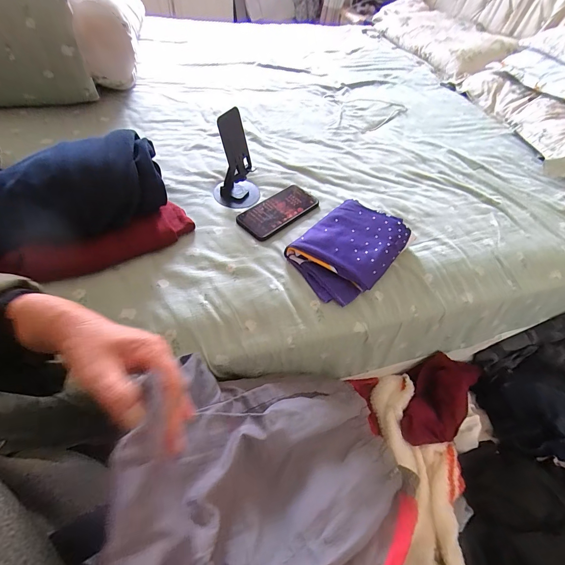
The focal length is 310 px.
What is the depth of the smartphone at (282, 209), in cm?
60.5
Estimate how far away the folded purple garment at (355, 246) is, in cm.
54.7
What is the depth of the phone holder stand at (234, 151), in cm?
57.1
